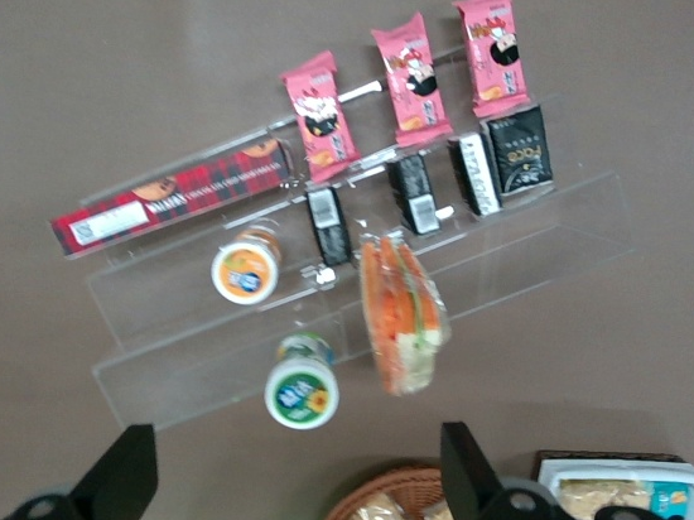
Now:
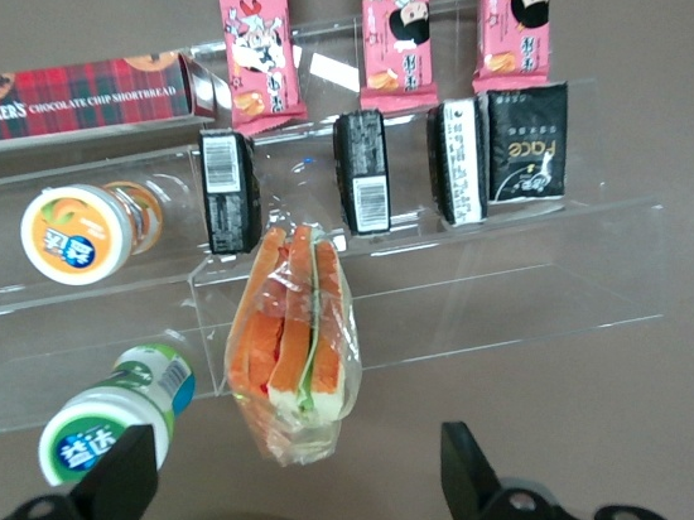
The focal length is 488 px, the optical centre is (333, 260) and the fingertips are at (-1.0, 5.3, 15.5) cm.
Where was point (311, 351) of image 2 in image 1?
[416, 310]
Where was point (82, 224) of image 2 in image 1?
[250, 264]
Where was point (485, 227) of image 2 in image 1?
[502, 213]
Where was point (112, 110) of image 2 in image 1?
[240, 186]
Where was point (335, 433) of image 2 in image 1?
[433, 364]
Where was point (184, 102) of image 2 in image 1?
[285, 171]
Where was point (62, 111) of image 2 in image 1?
[208, 194]
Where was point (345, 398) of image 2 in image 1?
[442, 333]
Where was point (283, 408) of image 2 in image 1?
[404, 349]
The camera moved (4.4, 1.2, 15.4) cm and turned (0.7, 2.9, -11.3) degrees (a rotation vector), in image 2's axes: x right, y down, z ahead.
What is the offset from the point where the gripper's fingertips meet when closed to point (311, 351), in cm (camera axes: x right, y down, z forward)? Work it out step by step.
Same point in image 1: (416, 310)
Lens distortion: small
Corrected for the turn = (416, 310) rotated by (-0.7, -2.9, 11.3) degrees = (379, 328)
Shift in x = 379 − 311 = 68 px
Pixels from centre = 379 − 333 = 46 px
Depth = (focal length × move right − pixels from centre × move ahead) / shift = (488 × 4.4 − 46 × 15.4) / 68 = (2147.2 − 708.4) / 68 = 1438.8 / 68 = 21.2 cm
Right of the camera = (x − centre x) × depth / focal length = (311 − 333) × 21.2 / 488 = -1.0 cm
Down from the camera = (y − centre y) × depth / focal length = (351 − 260) × 21.2 / 488 = 4.0 cm
From the fingertips = (right, down, depth) − fingertips = (-1.0, 4.0, 21.2) − (-1.0, 5.3, 15.5) = (0.0, -1.3, 5.7) cm
Between the fingers? no
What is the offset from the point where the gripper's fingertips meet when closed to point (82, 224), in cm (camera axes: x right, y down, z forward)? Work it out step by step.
Same point in image 1: (250, 264)
Lens distortion: small
Corrected for the turn = (250, 264) rotated by (-0.7, -2.9, 11.3) degrees = (225, 251)
Shift in x = 225 − 82 = 143 px
Pixels from centre = 225 − 333 = -108 px
Depth = (focal length × move right − pixels from centre × move ahead) / shift = (488 × 4.4 − (-108) × 15.4) / 143 = (2147.2 − (-1663.2)) / 143 = 3810.4 / 143 = 26.6 cm
Right of the camera = (x − centre x) × depth / focal length = (82 − 333) × 26.6 / 488 = -13.7 cm
Down from the camera = (y − centre y) × depth / focal length = (224 − 260) × 26.6 / 488 = -2.0 cm
From the fingertips = (right, down, depth) − fingertips = (-13.7, -2.0, 26.6) − (-1.0, 5.3, 15.5) = (-12.7, -7.3, 11.1) cm
Between the fingers? no
